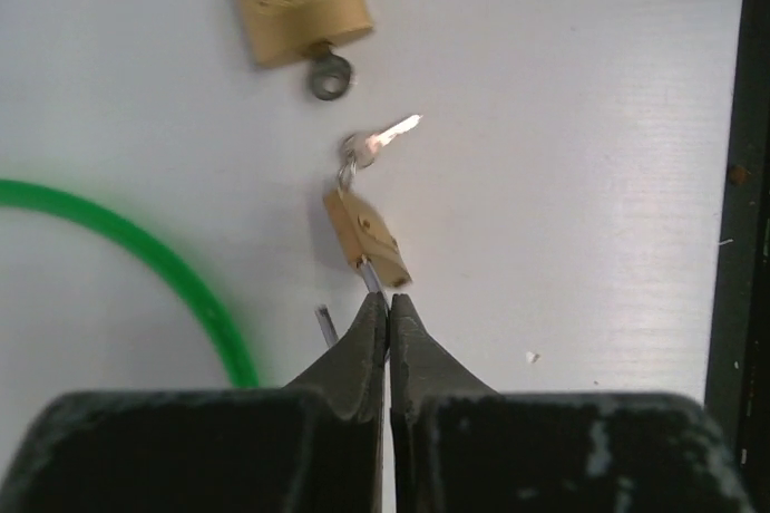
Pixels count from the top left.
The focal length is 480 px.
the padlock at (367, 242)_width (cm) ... 2
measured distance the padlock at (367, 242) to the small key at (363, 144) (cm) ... 4
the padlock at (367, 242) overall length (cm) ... 4
